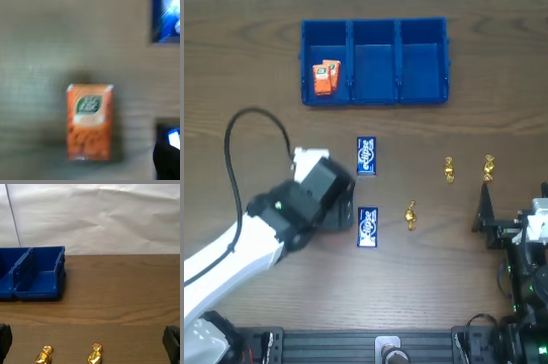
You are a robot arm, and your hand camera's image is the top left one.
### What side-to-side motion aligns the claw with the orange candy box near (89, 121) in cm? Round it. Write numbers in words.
one centimetre right

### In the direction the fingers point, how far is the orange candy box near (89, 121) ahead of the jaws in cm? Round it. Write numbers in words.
three centimetres

